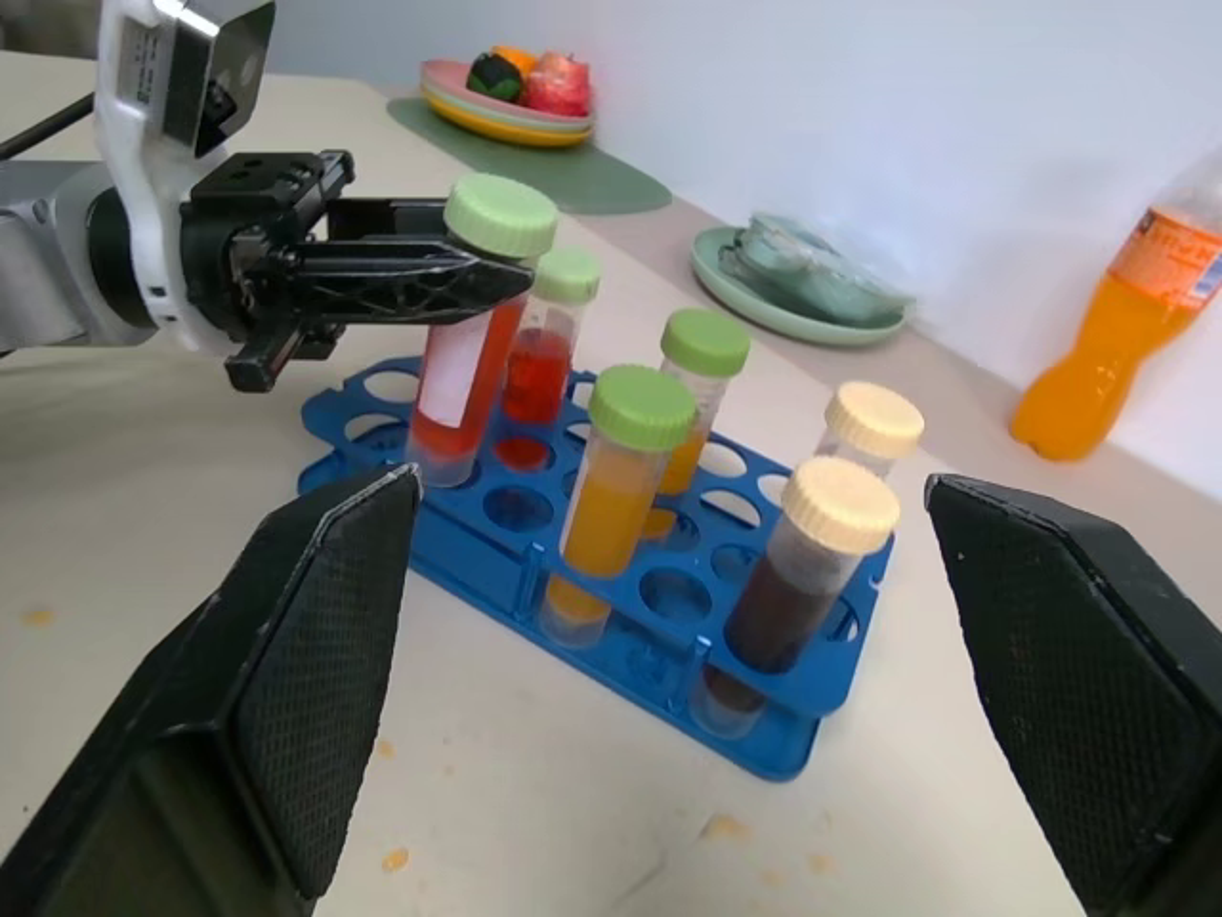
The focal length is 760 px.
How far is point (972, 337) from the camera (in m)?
0.654
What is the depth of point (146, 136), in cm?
20.7
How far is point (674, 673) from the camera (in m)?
0.289
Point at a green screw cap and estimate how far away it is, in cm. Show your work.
Pixel: (499, 214)
Edges: (447, 199), (554, 234)
Size in pixels = sqrt((554 - 447)^2 + (234 - 199)^2) = 113 px
Actual size: about 3.7 cm
Depth = focal length * actual size / size in pixels = 760 * 3.7 / 113 = 24.9 cm
